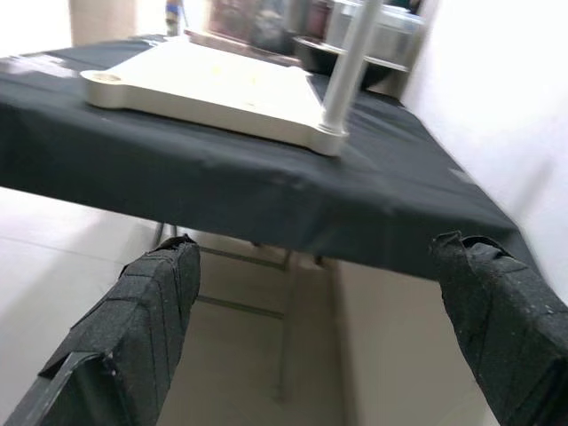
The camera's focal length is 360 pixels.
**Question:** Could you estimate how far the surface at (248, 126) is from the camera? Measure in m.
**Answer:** 0.506 m

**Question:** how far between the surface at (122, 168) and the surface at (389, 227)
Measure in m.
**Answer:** 0.331 m

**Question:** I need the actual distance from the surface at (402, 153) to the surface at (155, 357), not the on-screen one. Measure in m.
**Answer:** 0.642 m

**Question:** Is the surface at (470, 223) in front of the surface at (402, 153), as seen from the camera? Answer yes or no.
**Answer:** yes

